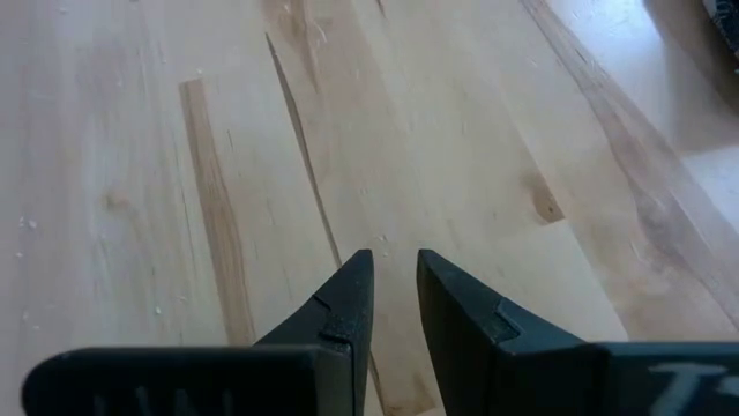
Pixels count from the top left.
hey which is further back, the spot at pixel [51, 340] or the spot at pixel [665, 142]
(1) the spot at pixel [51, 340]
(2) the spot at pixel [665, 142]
2
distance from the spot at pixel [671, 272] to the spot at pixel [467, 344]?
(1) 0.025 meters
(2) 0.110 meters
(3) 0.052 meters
2
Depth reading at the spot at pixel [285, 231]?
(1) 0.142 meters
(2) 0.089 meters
1
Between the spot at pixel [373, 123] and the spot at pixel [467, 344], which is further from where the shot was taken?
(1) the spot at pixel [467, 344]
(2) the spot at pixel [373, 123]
2
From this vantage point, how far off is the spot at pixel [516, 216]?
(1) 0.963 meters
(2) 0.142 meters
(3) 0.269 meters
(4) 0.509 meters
2
